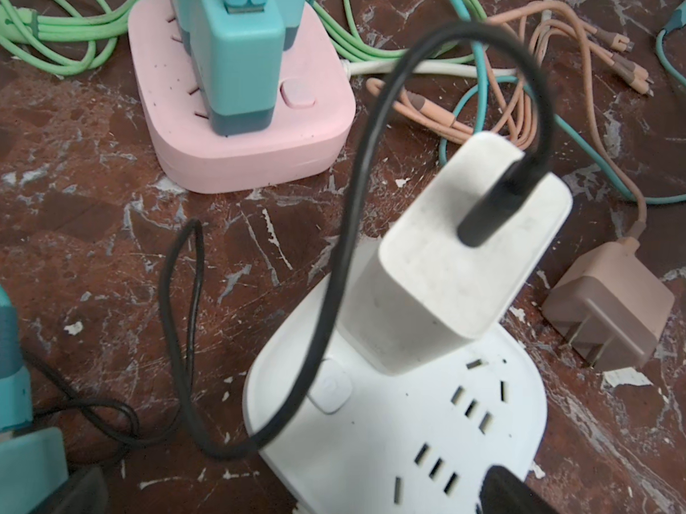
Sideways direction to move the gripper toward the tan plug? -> right
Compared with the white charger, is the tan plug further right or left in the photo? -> right
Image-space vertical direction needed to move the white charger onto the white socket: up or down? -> down
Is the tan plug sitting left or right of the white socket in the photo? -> right
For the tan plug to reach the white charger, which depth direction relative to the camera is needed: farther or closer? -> closer
